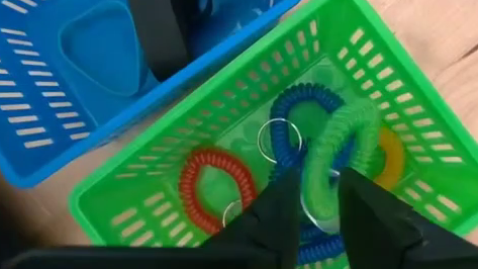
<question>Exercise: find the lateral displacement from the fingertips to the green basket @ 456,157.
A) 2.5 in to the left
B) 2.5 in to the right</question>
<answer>B</answer>
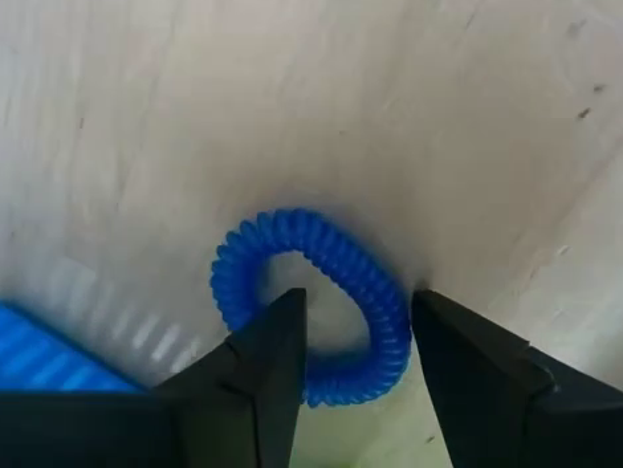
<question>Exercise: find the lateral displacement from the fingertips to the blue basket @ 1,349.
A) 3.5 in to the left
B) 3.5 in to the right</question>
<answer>A</answer>
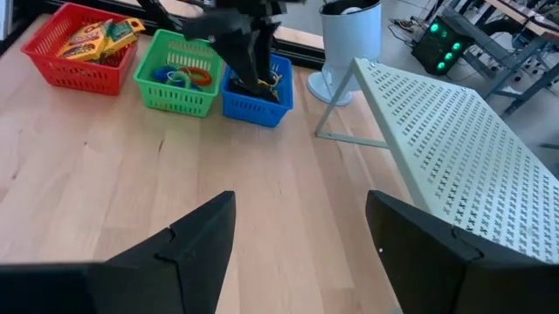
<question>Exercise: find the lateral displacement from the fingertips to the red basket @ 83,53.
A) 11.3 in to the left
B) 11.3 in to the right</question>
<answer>A</answer>
